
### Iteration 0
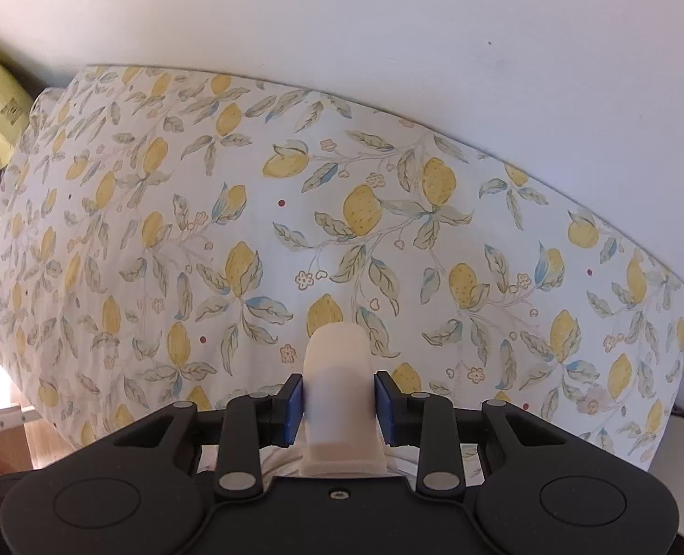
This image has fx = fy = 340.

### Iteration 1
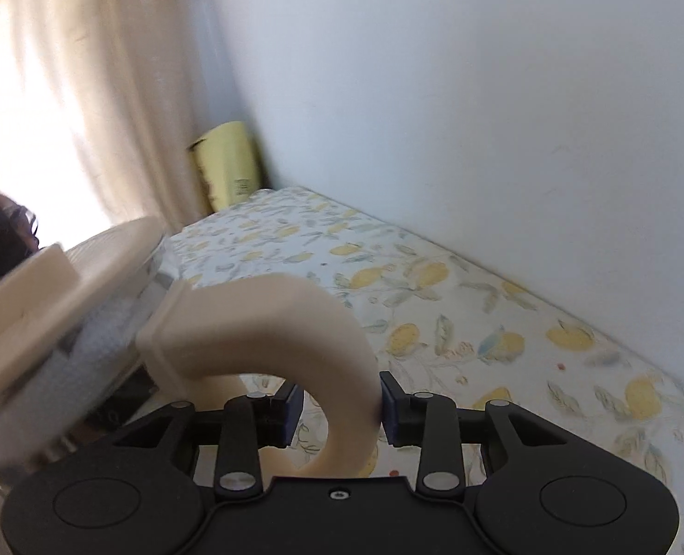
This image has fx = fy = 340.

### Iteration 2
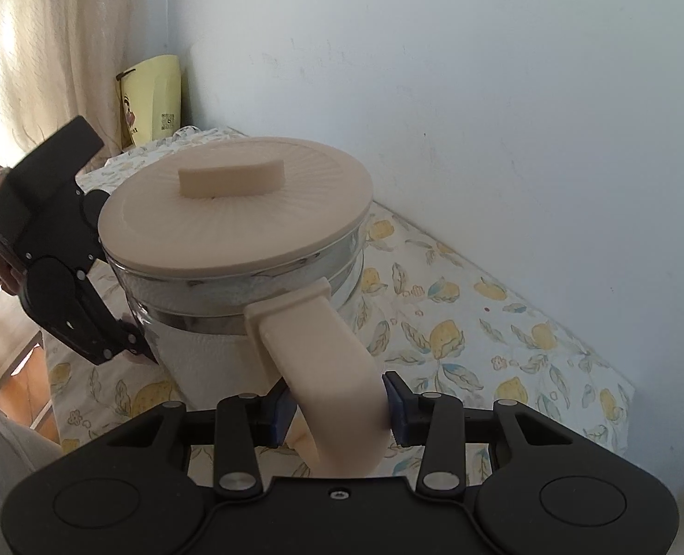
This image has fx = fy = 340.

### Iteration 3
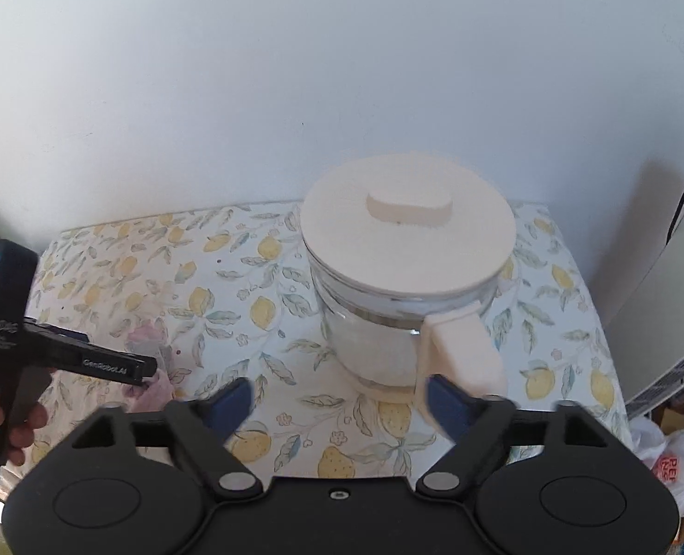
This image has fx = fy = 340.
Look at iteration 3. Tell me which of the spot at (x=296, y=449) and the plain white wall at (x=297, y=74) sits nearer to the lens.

the spot at (x=296, y=449)

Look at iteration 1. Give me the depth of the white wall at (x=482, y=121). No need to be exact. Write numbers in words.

twenty-eight centimetres

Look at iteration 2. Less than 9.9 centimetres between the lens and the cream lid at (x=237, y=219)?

no

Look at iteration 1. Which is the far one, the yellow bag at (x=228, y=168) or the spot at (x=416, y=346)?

the yellow bag at (x=228, y=168)

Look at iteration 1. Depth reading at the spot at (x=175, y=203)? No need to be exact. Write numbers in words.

one hundred thirteen centimetres

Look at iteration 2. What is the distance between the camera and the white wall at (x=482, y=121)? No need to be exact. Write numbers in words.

thirty-three centimetres

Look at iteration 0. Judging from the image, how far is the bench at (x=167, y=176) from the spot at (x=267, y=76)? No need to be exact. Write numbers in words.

fifteen centimetres

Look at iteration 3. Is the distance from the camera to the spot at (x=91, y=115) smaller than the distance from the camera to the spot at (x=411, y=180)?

no

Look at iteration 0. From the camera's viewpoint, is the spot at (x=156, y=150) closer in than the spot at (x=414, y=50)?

no

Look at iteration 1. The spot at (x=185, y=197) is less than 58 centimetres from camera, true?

no

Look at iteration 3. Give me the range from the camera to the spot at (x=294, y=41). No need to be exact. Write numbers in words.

thirty-five centimetres

